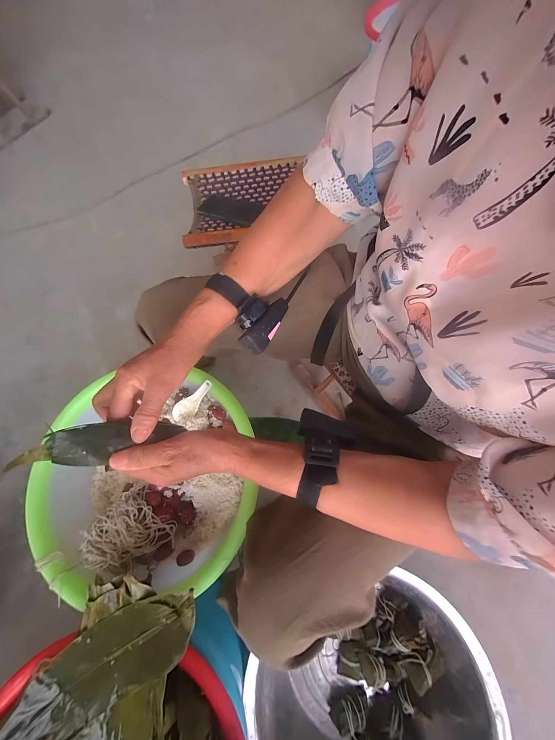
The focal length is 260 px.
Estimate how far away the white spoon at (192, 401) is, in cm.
47.3
